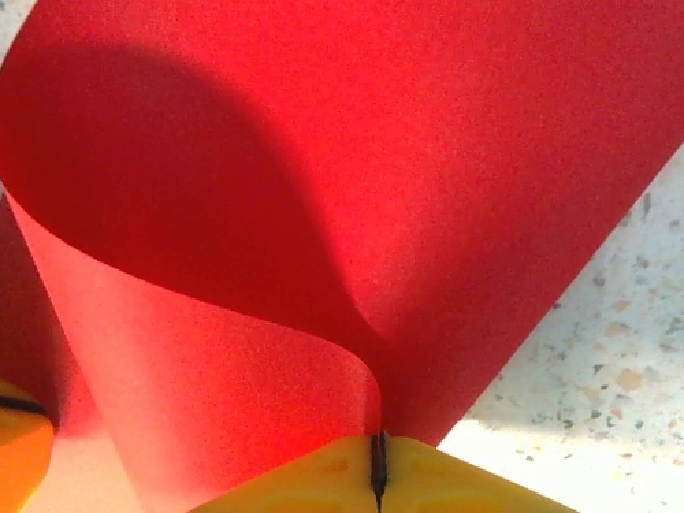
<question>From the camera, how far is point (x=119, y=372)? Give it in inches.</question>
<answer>4.3 inches</answer>
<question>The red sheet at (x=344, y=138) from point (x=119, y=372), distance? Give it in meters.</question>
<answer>0.064 meters</answer>
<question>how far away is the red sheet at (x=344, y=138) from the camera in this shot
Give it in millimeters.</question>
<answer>89 millimeters</answer>
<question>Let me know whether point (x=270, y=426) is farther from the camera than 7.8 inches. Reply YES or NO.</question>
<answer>NO</answer>
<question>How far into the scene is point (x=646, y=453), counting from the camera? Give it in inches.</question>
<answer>3.8 inches</answer>
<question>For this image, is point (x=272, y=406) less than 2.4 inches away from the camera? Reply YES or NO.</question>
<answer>NO</answer>
